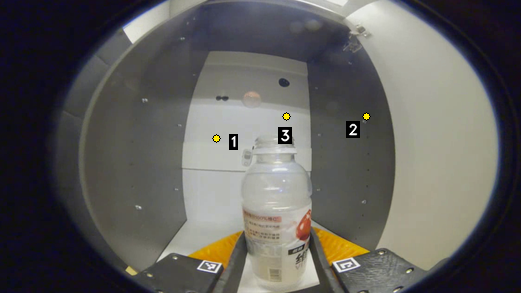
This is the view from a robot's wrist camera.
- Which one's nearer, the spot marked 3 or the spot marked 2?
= spot marked 2
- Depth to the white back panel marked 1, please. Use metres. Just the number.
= 0.377
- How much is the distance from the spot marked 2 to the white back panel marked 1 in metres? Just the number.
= 0.350
